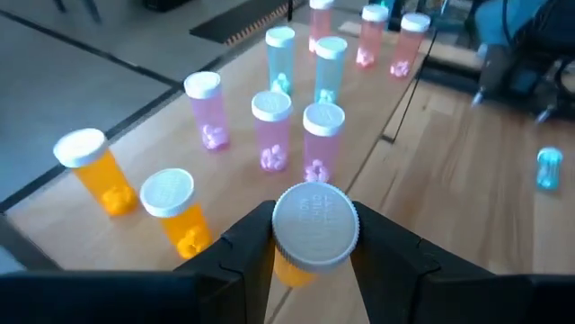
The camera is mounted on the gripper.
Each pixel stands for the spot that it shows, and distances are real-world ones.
Query: Can you measure point [508, 81] to point [174, 79]? Use a full sentence.
Result: The actual distance between point [508, 81] and point [174, 79] is close to 2092mm.
Query: distance between point [147, 213] and point [375, 76]? Use a full sentence.
Result: The distance from point [147, 213] to point [375, 76] is 266mm.
Query: What's the camera depth reading for point [508, 81]? Use a full sentence.
Result: The camera is separated from point [508, 81] by 521mm.
Query: From where this photo was taken, how far away is point [154, 49]? Use a full sentence.
Result: From the lens, point [154, 49] is about 2447mm away.
